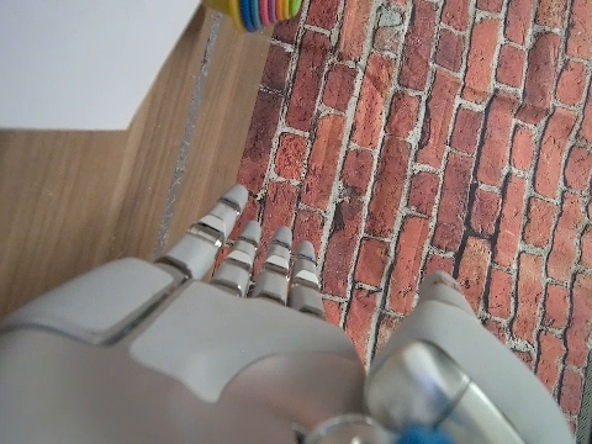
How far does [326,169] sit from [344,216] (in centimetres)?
9.4

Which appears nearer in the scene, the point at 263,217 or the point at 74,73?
the point at 74,73

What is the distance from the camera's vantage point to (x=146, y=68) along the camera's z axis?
0.091m

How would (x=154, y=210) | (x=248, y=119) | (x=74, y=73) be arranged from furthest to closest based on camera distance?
1. (x=248, y=119)
2. (x=154, y=210)
3. (x=74, y=73)

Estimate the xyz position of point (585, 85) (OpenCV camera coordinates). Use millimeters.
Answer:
(612, -266, 564)

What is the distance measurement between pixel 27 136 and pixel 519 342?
757 millimetres

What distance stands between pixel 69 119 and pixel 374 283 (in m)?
0.537

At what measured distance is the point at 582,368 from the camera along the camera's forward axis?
0.559 metres

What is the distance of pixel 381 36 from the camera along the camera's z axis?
561 millimetres

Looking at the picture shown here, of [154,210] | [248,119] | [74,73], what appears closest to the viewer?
[74,73]

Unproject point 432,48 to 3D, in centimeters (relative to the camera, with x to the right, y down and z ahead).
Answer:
(28.1, -32.8, 56.5)

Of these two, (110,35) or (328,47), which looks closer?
(110,35)

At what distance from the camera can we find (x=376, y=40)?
56.0cm

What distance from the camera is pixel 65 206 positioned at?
0.476 ft

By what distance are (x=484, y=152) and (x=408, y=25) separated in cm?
28.6

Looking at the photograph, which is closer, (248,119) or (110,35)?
(110,35)

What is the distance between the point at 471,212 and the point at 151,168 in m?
0.578

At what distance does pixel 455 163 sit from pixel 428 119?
101 mm

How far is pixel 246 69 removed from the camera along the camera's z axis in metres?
0.415

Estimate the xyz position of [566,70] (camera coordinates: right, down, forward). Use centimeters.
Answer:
(57.0, -29.3, 56.4)

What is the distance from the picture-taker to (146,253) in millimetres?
239

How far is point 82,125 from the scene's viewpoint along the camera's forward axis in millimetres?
83

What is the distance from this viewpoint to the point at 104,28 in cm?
7.1
